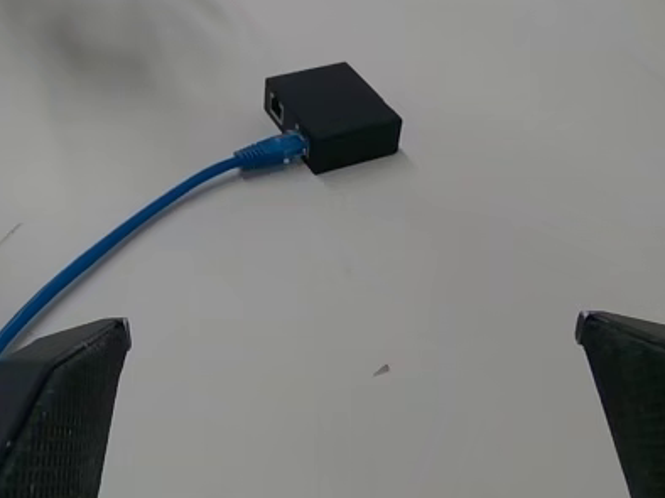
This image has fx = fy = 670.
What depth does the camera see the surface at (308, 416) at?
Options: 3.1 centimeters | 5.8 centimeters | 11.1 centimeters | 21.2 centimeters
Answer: 21.2 centimeters
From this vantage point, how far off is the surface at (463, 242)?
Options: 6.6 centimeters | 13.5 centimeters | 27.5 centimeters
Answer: 27.5 centimeters
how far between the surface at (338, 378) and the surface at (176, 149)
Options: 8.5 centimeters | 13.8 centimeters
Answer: 13.8 centimeters
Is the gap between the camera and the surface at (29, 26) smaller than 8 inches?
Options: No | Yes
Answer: No
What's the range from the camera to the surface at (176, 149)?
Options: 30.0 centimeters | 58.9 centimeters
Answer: 30.0 centimeters
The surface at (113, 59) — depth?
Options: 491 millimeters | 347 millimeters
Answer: 347 millimeters
